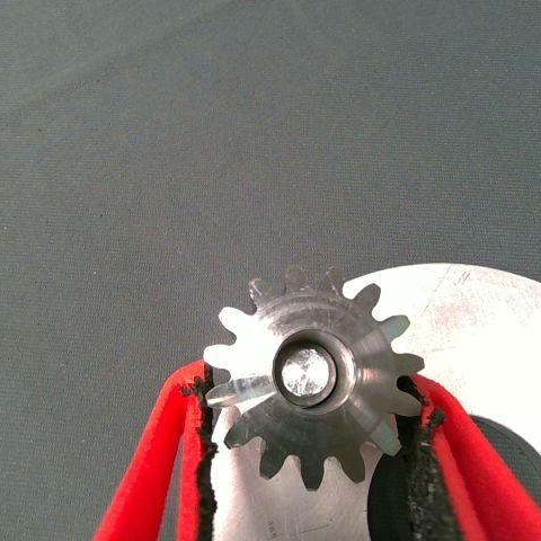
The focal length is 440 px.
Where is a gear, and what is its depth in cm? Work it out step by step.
Location: (313, 365)
Opposite edges: (309, 489), (316, 286)
Span in the image = √((316 - 309)² + (489 - 286)²) = 203 px
Real span ≈ 3.7 cm
Depth = focal length × real span / span in the image = 440 × 3.7 / 203 = 8.0 cm
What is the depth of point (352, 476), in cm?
7.7
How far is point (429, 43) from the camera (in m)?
0.166
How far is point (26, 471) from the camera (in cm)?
12.1
